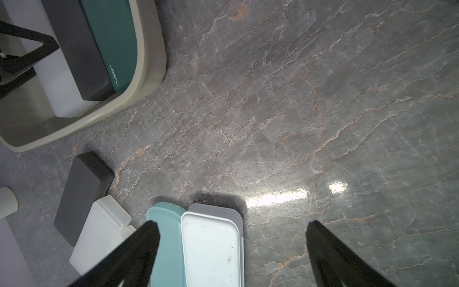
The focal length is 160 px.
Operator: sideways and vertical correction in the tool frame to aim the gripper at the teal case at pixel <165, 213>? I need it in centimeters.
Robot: Left by 10.4cm and down by 12.1cm
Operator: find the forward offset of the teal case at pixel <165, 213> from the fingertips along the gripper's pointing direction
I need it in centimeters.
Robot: About 11.5cm
